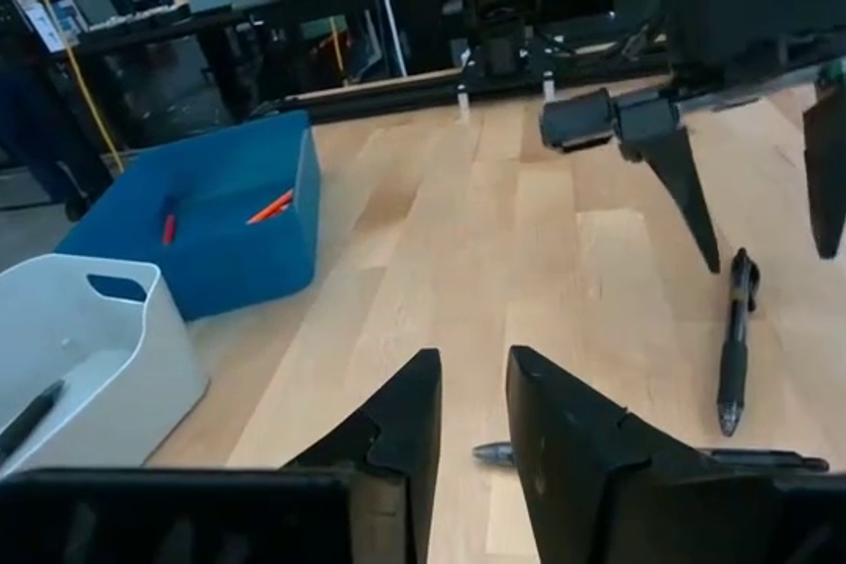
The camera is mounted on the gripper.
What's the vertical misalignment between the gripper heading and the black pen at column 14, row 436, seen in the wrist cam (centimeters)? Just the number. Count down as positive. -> +13.4
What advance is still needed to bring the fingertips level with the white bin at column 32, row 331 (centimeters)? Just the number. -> 20.7
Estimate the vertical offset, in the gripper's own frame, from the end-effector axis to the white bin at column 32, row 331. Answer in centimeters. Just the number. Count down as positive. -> +8.6
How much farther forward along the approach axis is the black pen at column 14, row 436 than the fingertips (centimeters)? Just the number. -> 15.8
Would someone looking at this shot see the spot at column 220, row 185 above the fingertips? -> yes
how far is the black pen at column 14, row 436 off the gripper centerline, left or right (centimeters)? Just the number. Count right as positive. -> -26.0
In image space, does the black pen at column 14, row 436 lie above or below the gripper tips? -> below
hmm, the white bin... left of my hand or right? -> left
